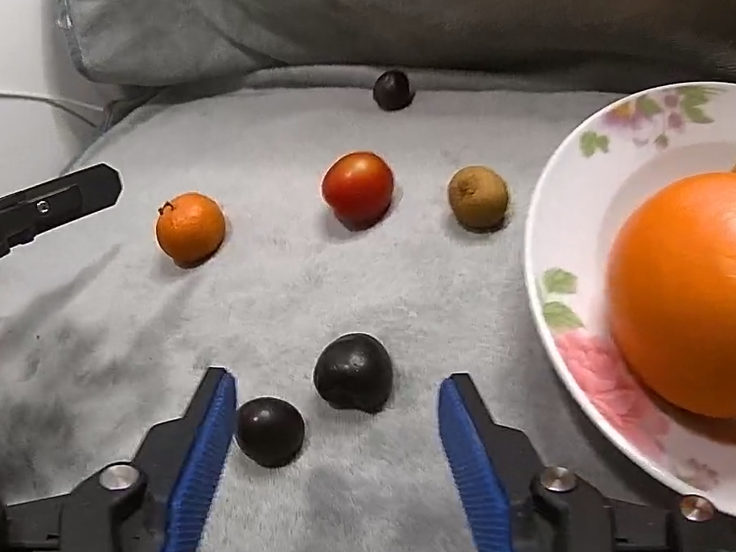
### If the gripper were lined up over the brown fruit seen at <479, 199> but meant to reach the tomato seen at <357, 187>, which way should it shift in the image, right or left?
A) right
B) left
B

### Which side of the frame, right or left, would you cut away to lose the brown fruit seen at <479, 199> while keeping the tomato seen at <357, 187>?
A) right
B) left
A

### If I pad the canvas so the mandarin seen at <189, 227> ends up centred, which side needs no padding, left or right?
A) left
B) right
B

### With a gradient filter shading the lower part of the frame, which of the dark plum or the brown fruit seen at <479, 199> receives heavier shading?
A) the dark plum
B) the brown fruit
B

